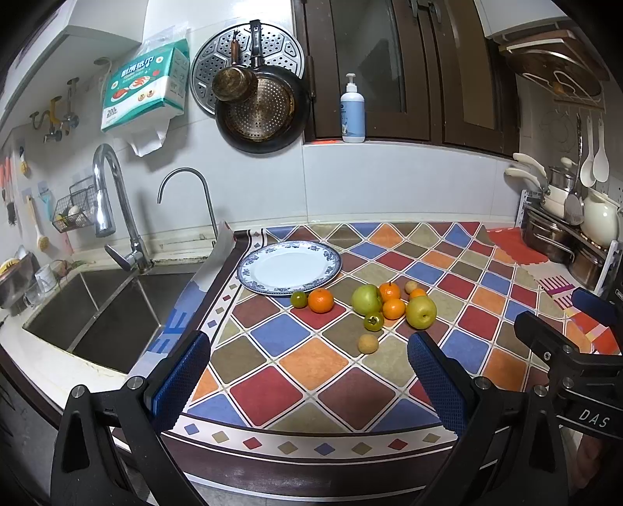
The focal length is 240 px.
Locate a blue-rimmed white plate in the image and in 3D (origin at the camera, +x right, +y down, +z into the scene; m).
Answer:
[290, 268], at (-0.039, 0.008, 0.514)

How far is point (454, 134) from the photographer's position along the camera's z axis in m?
0.55

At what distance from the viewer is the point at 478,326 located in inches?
12.28

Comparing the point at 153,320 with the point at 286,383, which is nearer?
the point at 286,383

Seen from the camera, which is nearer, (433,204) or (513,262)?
(513,262)

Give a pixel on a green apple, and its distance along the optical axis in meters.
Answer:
(365, 299), 0.347 meters

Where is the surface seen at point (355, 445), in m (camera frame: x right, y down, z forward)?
(0.048, 0.186, 0.191)

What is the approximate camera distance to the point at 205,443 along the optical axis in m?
0.19

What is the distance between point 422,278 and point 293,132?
1.415 feet

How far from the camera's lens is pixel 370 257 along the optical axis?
536 millimetres

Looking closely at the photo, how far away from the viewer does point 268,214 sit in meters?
0.63

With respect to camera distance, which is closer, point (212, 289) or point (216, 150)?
point (212, 289)

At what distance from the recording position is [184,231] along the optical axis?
64.8 cm

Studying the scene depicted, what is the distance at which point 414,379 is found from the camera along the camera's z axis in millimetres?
255

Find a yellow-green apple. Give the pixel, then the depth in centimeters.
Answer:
(421, 311), 31.1 centimeters

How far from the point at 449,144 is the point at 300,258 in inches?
22.41

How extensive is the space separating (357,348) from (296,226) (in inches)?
15.12

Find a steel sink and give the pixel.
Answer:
[97, 311]

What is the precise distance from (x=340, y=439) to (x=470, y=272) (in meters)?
0.44

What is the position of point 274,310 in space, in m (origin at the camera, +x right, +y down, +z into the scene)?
(-0.059, 0.078, 0.400)

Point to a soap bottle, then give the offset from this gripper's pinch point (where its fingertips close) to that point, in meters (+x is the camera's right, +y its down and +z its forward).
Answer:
(351, 110), offset (0.105, -0.411, 0.360)

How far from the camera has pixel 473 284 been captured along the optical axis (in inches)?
15.99
